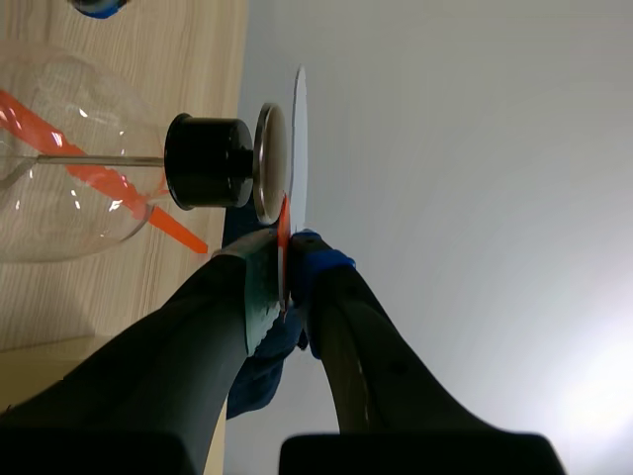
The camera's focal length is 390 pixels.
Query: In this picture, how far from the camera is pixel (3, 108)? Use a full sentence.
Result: Looking through the camera, pixel (3, 108) is about 211mm away.
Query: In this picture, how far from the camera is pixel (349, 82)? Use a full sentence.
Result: Looking through the camera, pixel (349, 82) is about 978mm away.
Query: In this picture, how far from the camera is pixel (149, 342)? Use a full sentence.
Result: Looking through the camera, pixel (149, 342) is about 71mm away.
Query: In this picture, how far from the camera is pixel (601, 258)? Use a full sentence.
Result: Looking through the camera, pixel (601, 258) is about 1144mm away.
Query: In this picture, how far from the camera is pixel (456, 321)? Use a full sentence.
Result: Looking through the camera, pixel (456, 321) is about 1289mm away.
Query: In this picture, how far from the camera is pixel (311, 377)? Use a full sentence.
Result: Looking through the camera, pixel (311, 377) is about 1502mm away.
